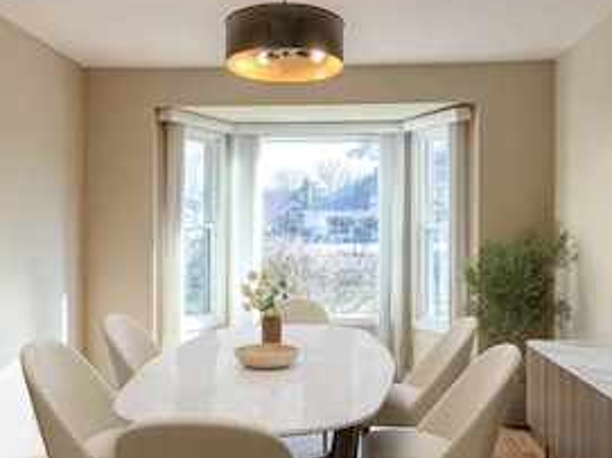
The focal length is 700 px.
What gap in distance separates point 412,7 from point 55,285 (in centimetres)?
300

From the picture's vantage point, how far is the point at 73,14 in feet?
13.3

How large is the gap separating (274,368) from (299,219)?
342 centimetres

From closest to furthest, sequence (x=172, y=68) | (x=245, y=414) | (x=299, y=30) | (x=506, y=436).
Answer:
(x=245, y=414) → (x=299, y=30) → (x=506, y=436) → (x=172, y=68)

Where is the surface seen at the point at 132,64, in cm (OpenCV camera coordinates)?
(-131, -124, 529)

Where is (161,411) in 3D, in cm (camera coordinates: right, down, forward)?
(-46, 58, 222)

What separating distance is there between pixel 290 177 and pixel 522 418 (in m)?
2.87

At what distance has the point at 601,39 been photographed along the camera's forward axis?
4192mm

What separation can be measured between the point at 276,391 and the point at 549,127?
11.6ft

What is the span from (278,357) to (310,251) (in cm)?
337

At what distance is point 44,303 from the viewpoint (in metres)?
4.70

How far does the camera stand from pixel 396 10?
13.0 ft

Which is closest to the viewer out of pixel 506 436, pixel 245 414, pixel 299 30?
pixel 245 414

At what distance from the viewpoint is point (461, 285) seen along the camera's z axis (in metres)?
5.37

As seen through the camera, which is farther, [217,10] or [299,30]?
[217,10]

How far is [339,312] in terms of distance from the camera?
20.7ft

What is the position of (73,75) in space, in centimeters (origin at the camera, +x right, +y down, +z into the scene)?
(-172, -114, 520)

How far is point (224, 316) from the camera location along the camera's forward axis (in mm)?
6098

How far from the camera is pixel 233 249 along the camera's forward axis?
6180mm

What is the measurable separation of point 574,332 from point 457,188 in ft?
4.64

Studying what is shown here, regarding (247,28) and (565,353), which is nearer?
(247,28)

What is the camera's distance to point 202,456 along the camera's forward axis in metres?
1.73

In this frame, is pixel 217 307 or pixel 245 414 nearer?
pixel 245 414
